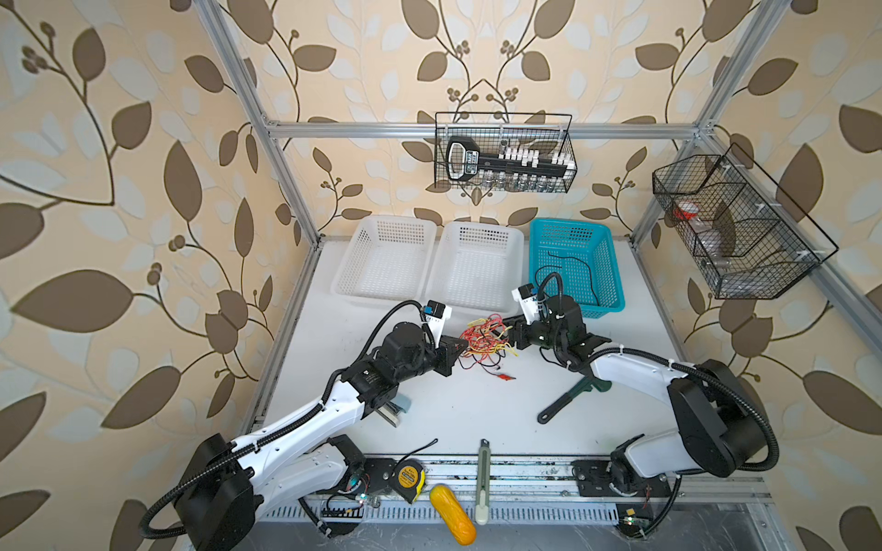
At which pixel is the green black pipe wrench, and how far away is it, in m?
(543, 416), 0.832 m
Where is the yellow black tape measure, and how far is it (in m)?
(408, 477), 0.724 m
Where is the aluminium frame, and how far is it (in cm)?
(410, 486), 71.1 cm
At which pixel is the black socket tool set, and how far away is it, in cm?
(465, 160), 85.5 cm
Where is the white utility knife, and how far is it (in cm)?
(483, 452), 77.9 cm
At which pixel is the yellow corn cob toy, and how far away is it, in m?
(451, 511), 0.681 m
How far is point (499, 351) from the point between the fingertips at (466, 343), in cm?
7.6
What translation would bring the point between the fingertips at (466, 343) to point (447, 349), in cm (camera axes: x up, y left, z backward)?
1.0, 4.2, 10.4
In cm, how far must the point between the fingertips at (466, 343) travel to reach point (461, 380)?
18.7
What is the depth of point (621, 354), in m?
0.590
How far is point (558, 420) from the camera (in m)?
0.837
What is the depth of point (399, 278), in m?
1.118
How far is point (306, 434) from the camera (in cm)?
47.7
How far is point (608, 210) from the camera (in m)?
1.164
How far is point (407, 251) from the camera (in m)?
1.188
